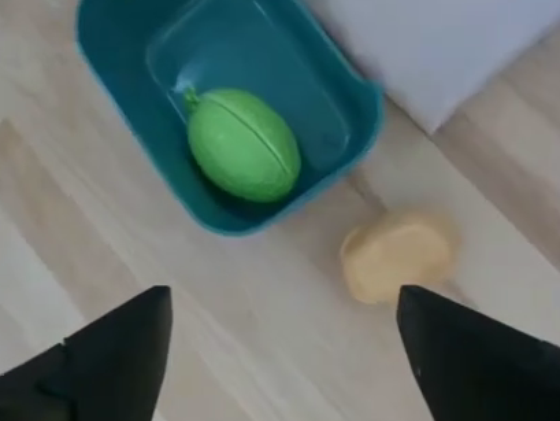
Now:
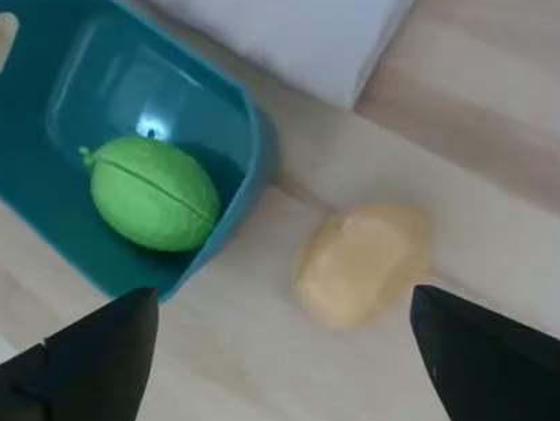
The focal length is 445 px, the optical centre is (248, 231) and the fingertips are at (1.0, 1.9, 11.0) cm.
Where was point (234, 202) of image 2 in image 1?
[333, 176]
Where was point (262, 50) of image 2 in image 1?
[375, 59]
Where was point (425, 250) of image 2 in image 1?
[453, 260]
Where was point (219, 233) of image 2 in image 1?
[312, 196]
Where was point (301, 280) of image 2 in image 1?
[351, 256]
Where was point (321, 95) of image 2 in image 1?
[414, 114]
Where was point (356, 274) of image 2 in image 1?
[399, 264]
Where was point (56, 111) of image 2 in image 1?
[161, 43]
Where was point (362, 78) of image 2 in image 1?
[449, 113]
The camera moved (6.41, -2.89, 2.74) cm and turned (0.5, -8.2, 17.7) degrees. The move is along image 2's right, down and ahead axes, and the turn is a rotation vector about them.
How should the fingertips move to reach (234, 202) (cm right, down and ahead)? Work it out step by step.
In image 1: (333, 176)
Lens distortion: small
Without the rotation = (333, 176) rotated by (-0.5, 8.2, -17.7) degrees = (379, 144)
Shift in x = 379 − 234 = 145 px
Pixels from centre = 379 − 248 = 131 px
Depth = (focal length × move right − pixels from centre × move ahead) ÷ shift = (445 × 6.41 − 131 × 2.74) ÷ 145 = (2852.45 − 358.94) ÷ 145 = 2493.51 ÷ 145 = 17.2 cm
Right of the camera = (x − centre x) × depth ÷ focal length = (234 − 248) × 17.2 ÷ 445 = -0.5 cm
Down from the camera = (y − centre y) × depth ÷ focal length = (202 − 231) × 17.2 ÷ 445 = -1.1 cm
Offset = (right, down, depth) − fingertips = (-0.5, -1.1, 17.2) − (1.0, 1.9, 11.0) = (-1.5, -3.0, 6.2) cm
Between the fingers? no
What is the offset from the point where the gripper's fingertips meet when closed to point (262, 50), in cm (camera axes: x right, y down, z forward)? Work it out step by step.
In image 1: (375, 59)
Lens distortion: small
Without the rotation = (375, 59) rotated by (-0.5, 8.2, -17.7) degrees = (384, 14)
Shift in x = 384 − 262 = 122 px
Pixels from centre = 384 − 248 = 136 px
Depth = (focal length × move right − pixels from centre × move ahead) ÷ shift = (445 × 6.41 − 136 × 2.74) ÷ 122 = (2852.45 − 372.64) ÷ 122 = 2479.81 ÷ 122 = 20.3 cm
Right of the camera = (x − centre x) × depth ÷ focal length = (262 − 248) × 20.3 ÷ 445 = 0.6 cm
Down from the camera = (y − centre y) × depth ÷ focal length = (50 − 231) × 20.3 ÷ 445 = -8.3 cm
Offset = (right, down, depth) − fingertips = (0.6, -8.3, 20.3) − (1.0, 1.9, 11.0) = (-0.4, -10.2, 9.3) cm
Between the fingers? no
